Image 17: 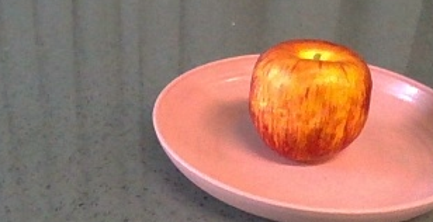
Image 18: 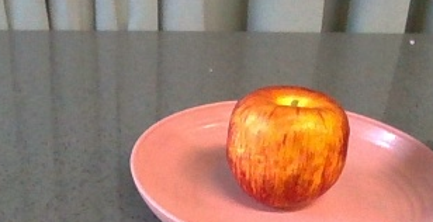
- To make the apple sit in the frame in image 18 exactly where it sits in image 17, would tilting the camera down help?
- Yes.
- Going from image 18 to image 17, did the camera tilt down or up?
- Down.
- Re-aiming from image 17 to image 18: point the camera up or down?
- Up.
